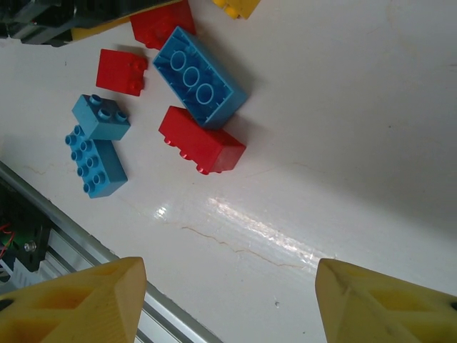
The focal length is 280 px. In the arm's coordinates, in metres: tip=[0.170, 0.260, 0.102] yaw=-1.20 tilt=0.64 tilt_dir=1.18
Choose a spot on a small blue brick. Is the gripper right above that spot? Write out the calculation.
Small blue brick: pixel (102, 116)
Going straight down, the gripper lands at: (300, 221)
Error right in the picture ~ -0.149 m
Error up in the picture ~ 0.071 m
Picture right, in the arm's axes = (cos(yaw), sin(yaw)) = (cos(-1.20), sin(-1.20)) = (0.362, -0.932)
Picture up, in the arm's axes = (-sin(yaw), cos(yaw)) = (0.932, 0.362)
Move = error right * picture right + error up * picture up = -0.149 * (0.362, -0.932) + 0.071 * (0.932, 0.362) = (0.012, 0.165) m
Target = tip + move = (0.170, 0.260) + (0.012, 0.165) = (0.182, 0.425) m
Length of the move = sqrt(0.012**2 + 0.165**2) = 0.165 m
Lined up (within 0.02 m)? 0.165 >= 0.02, so no
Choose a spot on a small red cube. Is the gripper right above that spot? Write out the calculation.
Small red cube: pixel (121, 71)
Going straight down, the gripper lands at: (300, 221)
Error right in the picture ~ -0.139 m
Error up in the picture ~ 0.108 m
Picture right, in the arm's axes = (cos(yaw), sin(yaw)) = (cos(-1.20), sin(-1.20)) = (0.362, -0.932)
Picture up, in the arm's axes = (-sin(yaw), cos(yaw)) = (0.932, 0.362)
Move = error right * picture right + error up * picture up = -0.139 * (0.362, -0.932) + 0.108 * (0.932, 0.362) = (0.050, 0.169) m
Target = tip + move = (0.170, 0.260) + (0.050, 0.169) = (0.220, 0.429) m
Length of the move = sqrt(0.050**2 + 0.169**2) = 0.176 m
Lined up (within 0.02 m)? 0.176 >= 0.02, so no
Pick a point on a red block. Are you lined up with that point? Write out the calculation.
Red block: pixel (202, 139)
Going straight down, the gripper lands at: (300, 221)
Error right in the picture ~ -0.051 m
Error up in the picture ~ 0.050 m
Picture right, in the arm's axes = (cos(yaw), sin(yaw)) = (cos(-1.20), sin(-1.20)) = (0.362, -0.932)
Picture up, in the arm's axes = (-sin(yaw), cos(yaw)) = (0.932, 0.362)
Move = error right * picture right + error up * picture up = -0.051 * (0.362, -0.932) + 0.050 * (0.932, 0.362) = (0.028, 0.066) m
Target = tip + move = (0.170, 0.260) + (0.028, 0.066) = (0.198, 0.326) m
Length of the move = sqrt(0.028**2 + 0.066**2) = 0.072 m
Lined up (within 0.02 m)? 0.072 >= 0.02, so no
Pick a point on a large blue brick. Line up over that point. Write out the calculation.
Large blue brick: pixel (200, 75)
Going straight down, the gripper lands at: (300, 221)
Error right in the picture ~ -0.058 m
Error up in the picture ~ 0.091 m
Picture right, in the arm's axes = (cos(yaw), sin(yaw)) = (cos(-1.20), sin(-1.20)) = (0.362, -0.932)
Picture up, in the arm's axes = (-sin(yaw), cos(yaw)) = (0.932, 0.362)
Move = error right * picture right + error up * picture up = -0.058 * (0.362, -0.932) + 0.091 * (0.932, 0.362) = (0.064, 0.087) m
Target = tip + move = (0.170, 0.260) + (0.064, 0.087) = (0.234, 0.347) m
Length of the move = sqrt(0.064**2 + 0.087**2) = 0.108 m
Lined up already (within 0.02 m)? 0.108 >= 0.02, so no
